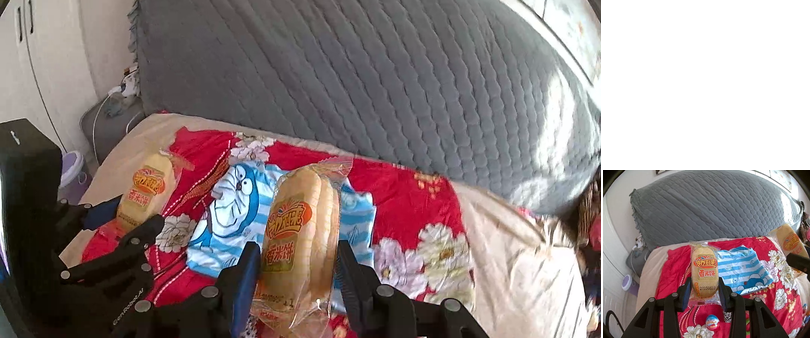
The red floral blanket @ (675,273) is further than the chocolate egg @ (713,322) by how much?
Around 194 millimeters
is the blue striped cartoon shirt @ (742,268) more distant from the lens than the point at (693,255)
Yes
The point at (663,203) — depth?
Around 397 millimeters
